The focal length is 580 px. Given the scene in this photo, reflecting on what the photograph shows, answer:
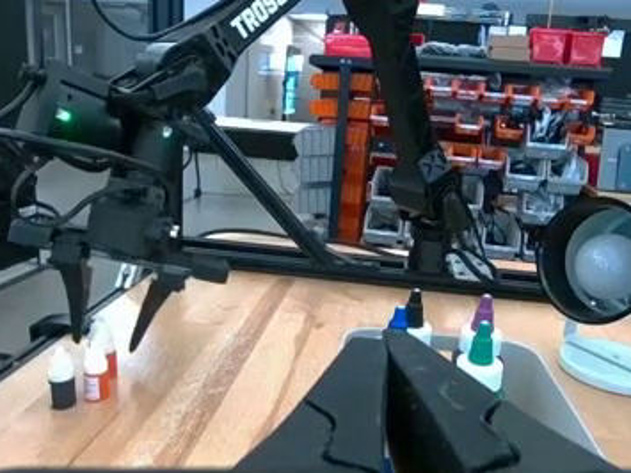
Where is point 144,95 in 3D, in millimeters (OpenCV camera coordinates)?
(-139, -115, 477)

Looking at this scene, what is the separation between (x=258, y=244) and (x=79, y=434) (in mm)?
447

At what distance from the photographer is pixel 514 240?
7.650 ft

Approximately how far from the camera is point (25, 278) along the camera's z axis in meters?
2.941

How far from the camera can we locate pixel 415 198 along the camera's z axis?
0.724 m

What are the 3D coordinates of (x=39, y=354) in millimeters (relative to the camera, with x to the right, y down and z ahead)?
(-251, 108, 526)

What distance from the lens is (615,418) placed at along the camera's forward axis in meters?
0.474

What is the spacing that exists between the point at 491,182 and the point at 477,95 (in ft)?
1.139

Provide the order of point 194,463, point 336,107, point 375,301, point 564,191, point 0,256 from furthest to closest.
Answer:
point 0,256
point 336,107
point 564,191
point 375,301
point 194,463

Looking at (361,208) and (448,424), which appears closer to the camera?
(448,424)

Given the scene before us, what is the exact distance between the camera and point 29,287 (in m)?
2.827

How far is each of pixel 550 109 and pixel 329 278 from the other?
174.2 cm

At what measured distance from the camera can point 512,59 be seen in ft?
7.201

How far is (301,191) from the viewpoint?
2.944 meters

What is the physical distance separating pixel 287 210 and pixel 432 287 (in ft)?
0.714

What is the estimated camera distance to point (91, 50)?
14.616ft

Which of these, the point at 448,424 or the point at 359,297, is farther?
the point at 359,297

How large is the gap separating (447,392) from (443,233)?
0.694m

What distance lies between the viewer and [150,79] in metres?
0.481

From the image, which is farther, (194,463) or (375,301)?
(375,301)

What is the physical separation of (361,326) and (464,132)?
1.815 metres

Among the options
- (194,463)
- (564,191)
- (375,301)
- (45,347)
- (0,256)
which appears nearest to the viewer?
(194,463)

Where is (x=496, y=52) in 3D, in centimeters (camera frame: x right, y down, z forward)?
(69.8, -70.6, 221.7)
